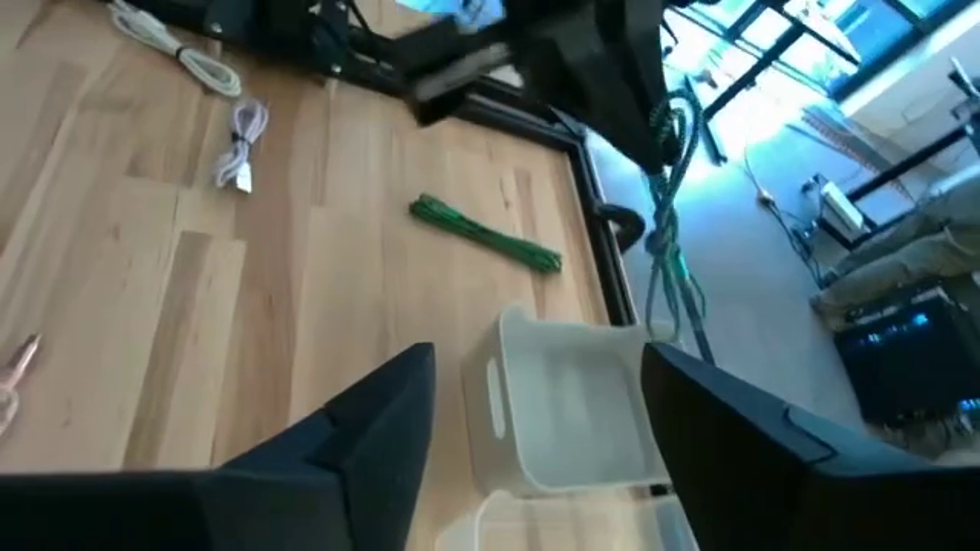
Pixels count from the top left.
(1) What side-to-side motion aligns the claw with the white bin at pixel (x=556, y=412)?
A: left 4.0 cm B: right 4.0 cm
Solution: B
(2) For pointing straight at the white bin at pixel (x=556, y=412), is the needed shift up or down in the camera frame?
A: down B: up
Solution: A
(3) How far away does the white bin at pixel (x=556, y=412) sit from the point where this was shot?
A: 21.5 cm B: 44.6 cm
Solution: B
